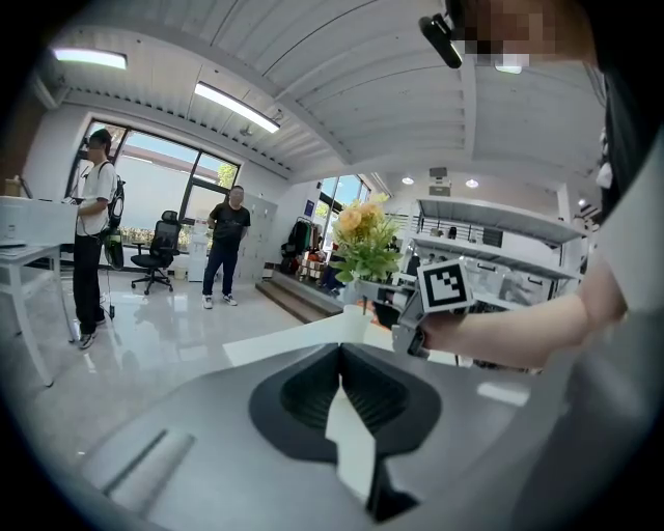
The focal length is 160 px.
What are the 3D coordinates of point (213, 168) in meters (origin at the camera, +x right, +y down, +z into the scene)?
(-2.566, -2.048, 2.485)

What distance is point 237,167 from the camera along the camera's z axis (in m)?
2.834

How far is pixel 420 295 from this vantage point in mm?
204

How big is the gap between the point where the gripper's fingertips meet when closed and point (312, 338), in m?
0.443

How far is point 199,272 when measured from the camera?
2357 mm

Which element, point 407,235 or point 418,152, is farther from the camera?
point 418,152

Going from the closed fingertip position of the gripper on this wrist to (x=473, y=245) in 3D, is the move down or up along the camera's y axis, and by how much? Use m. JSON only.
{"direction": "up", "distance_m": 0.240}

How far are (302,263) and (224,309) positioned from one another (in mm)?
1990

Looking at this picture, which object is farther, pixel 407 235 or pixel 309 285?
pixel 309 285

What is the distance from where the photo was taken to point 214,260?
1.758m

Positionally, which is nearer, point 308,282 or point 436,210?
point 436,210

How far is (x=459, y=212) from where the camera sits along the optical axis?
4.634 feet

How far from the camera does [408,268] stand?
5.091ft

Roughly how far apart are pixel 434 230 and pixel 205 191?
408.2cm

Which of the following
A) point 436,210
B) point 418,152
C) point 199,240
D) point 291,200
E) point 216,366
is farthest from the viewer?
point 291,200

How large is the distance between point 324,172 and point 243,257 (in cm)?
236.4

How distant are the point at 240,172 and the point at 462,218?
3990 mm

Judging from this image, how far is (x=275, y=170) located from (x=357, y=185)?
12.732 ft

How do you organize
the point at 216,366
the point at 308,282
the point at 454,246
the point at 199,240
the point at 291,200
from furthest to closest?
1. the point at 291,200
2. the point at 308,282
3. the point at 199,240
4. the point at 454,246
5. the point at 216,366

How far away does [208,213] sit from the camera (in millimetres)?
2307

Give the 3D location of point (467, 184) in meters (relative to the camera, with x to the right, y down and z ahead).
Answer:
(5.109, -3.171, 4.596)

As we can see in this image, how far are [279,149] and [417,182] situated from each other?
228.48 inches

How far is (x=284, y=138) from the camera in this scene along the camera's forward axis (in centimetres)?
226.2

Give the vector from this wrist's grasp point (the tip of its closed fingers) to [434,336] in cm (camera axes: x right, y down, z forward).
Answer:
(14.1, 5.4, 9.3)

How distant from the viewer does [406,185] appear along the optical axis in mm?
6196

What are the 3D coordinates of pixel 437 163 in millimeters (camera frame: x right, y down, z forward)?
(1415, -1427, 1724)

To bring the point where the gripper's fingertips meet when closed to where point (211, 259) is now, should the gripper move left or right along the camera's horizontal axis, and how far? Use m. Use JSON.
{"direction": "left", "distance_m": 1.639}
